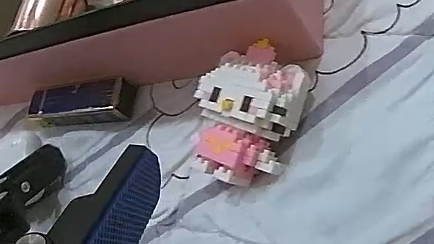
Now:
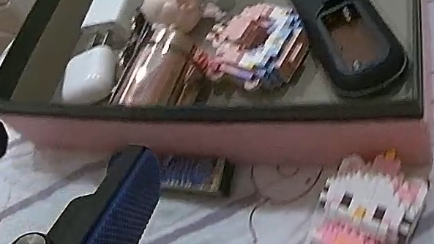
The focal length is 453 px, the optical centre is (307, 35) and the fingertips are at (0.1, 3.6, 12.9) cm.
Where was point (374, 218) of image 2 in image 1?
[241, 110]
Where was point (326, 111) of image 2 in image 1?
out of view
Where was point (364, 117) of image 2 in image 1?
[222, 0]
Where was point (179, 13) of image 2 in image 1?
out of view
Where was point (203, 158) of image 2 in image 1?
[105, 82]
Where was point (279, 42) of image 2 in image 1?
out of view
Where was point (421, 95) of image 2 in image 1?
out of view
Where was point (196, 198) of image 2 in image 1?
[103, 125]
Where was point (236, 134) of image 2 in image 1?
[116, 44]
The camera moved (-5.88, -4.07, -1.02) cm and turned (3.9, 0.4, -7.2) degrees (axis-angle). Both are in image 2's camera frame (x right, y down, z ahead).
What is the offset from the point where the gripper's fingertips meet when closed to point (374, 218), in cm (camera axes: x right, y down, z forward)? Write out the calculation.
Match in image 1: (241, 110)
Lens distortion: large, but it mostly cancels out here
Corrected for the turn = (241, 110) rotated by (-3.9, -0.4, 7.2) degrees = (226, 133)
Disparity in x = 226 - 374 = -148 px
Pixels from centre = 226 - 307 = -81 px
Depth = (focal length · move right - pixels from centre · move ahead) / disparity = (453 · (-5.88) - (-81) · (-1.02)) / (-148) = (-2663.64 - 82.62) / (-148) = -2746.26 / (-148) = 18.6 cm
Right of the camera ≈ 2.9 cm
Down from the camera ≈ 8.0 cm
Offset = (right, down, depth) - fingertips = (2.9, 8.0, 18.6) - (0.1, 3.6, 12.9) = (2.8, 4.4, 5.7) cm
Is that point where the fingertips would close? no
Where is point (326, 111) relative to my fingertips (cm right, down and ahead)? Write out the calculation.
Match in image 1: out of view, so can't triangulate
Estimated depth ≈ 18.5 cm
Right of the camera = (x - centre x) · depth / focal length = (326 - 307) · 18.5 / 453 = 0.8 cm
Down from the camera = (y - centre y) · depth / focal length = (111 - 35) · 18.5 / 453 = 3.1 cm
Offset = (right, down, depth) - fingertips = (0.8, 3.1, 18.5) - (0.1, 3.6, 12.9) = (0.7, -0.5, 5.6) cm
Is that point where the fingertips would close? no
